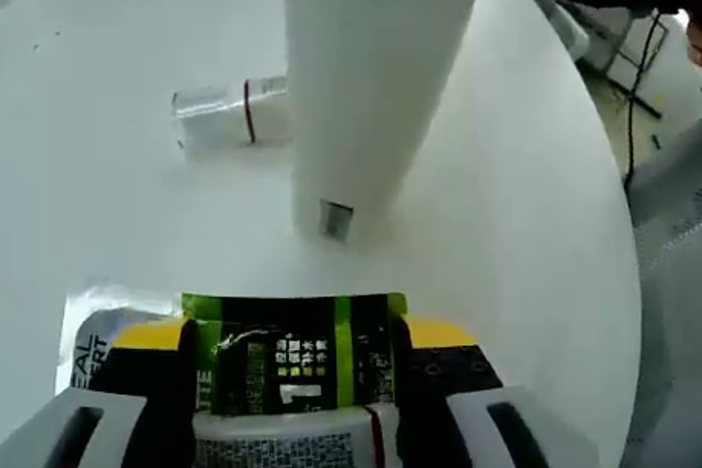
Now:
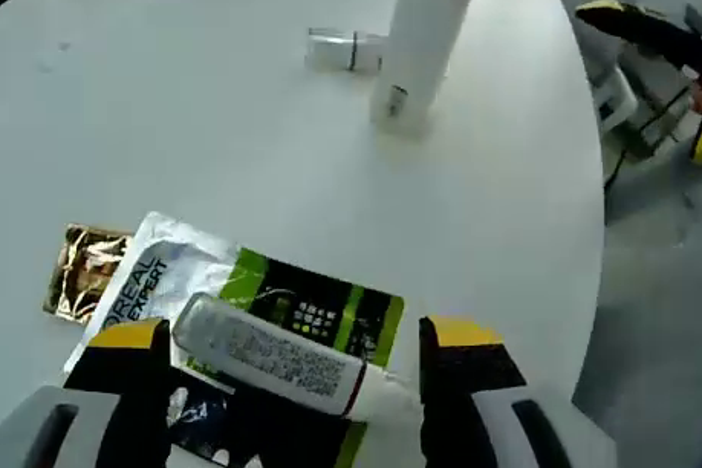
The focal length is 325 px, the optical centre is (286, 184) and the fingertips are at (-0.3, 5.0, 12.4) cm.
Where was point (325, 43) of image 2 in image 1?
[200, 116]
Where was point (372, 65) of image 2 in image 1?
[281, 132]
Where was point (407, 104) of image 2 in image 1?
[353, 222]
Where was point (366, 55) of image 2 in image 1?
[268, 120]
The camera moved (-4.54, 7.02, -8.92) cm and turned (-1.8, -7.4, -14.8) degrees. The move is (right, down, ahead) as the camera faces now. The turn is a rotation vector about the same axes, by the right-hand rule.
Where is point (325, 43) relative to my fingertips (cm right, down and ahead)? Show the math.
Match in image 1: (200, 116)
Lens distortion: too large to triangulate
Depth by eye ≈ 25.0 cm
Right of the camera ≈ 3.2 cm
Down from the camera ≈ -11.6 cm
Offset = (right, down, depth) - fingertips = (3.2, -11.6, 25.0) - (-0.3, 5.0, 12.4) = (3.5, -16.6, 12.6) cm
Would closing now pinch that exact spot? no
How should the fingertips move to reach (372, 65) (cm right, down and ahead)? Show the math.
Match in image 1: (281, 132)
Lens distortion: too large to triangulate
Depth by eye ≈ 25.7 cm
Right of the camera ≈ 7.4 cm
Down from the camera ≈ -10.2 cm
Offset = (right, down, depth) - fingertips = (7.4, -10.2, 25.7) - (-0.3, 5.0, 12.4) = (7.7, -15.2, 13.3) cm
Would closing now pinch that exact spot? no
